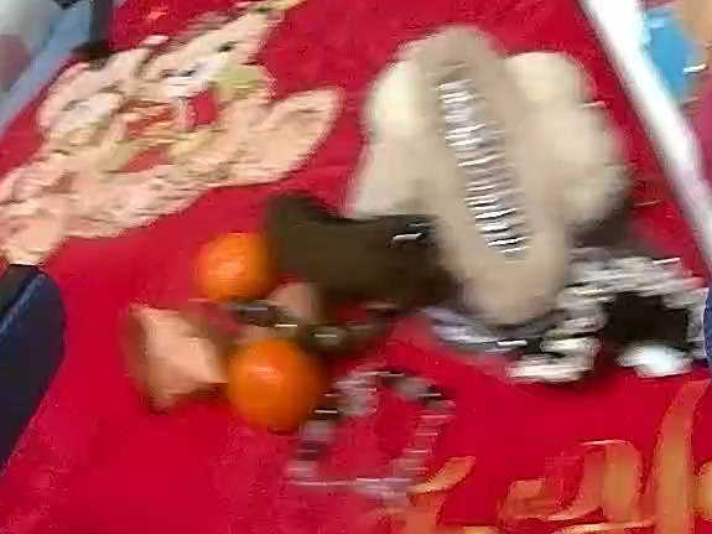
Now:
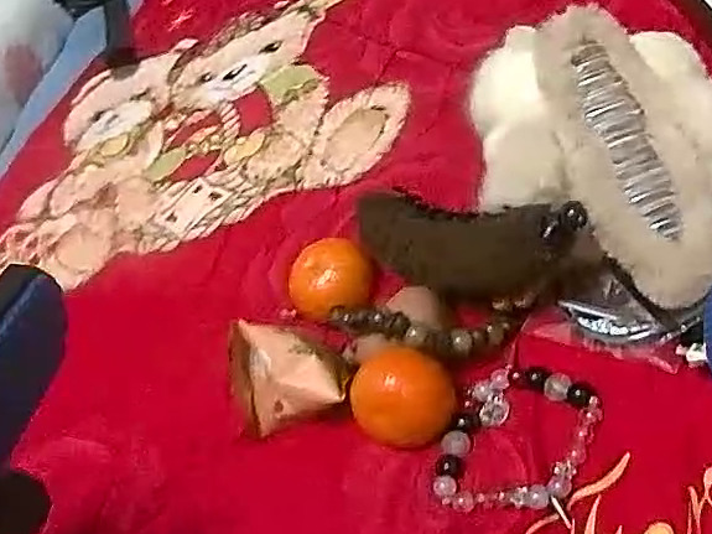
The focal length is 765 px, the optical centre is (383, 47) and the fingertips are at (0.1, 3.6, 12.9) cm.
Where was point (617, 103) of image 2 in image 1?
[481, 123]
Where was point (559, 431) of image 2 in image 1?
[403, 429]
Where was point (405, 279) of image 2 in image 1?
[295, 275]
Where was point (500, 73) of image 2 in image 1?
[387, 88]
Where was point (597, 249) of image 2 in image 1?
[443, 262]
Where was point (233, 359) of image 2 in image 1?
[127, 339]
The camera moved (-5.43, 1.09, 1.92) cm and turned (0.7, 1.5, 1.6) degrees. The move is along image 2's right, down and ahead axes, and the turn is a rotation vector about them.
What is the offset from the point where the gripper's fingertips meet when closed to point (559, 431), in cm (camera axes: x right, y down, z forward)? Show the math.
In image 1: (403, 429)
Lens distortion: too large to triangulate
Depth by eye: about 23.9 cm
Right of the camera: about 6.2 cm
Down from the camera: about 13.5 cm
Offset = (right, down, depth) - fingertips = (6.2, 13.5, 23.9) - (0.1, 3.6, 12.9) = (6.1, 9.9, 11.0) cm
Would the fingertips close on that exact spot? no
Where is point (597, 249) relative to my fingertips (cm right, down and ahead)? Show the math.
In image 1: (443, 262)
Lens distortion: large, but it mostly cancels out here
Without the rotation = (443, 262) rotated by (-0.7, -1.5, -1.6) degrees = (429, 270)
Shift in x = 429 - 597 = -168 px
Pixels from centre = 429 - 383 = 46 px
Depth = (focal length * move right - pixels from centre * move ahead) / shift = (765 * (-5.43) - 46 * 1.92) / (-168) = (-4153.95 - 88.32) / (-168) = -4242.27 / (-168) = 25.3 cm
Right of the camera: about 7.4 cm
Down from the camera: about 7.0 cm
Offset = (right, down, depth) - fingertips = (7.4, 7.0, 25.3) - (0.1, 3.6, 12.9) = (7.3, 3.4, 12.4) cm
Would the fingertips close on that exact spot? no
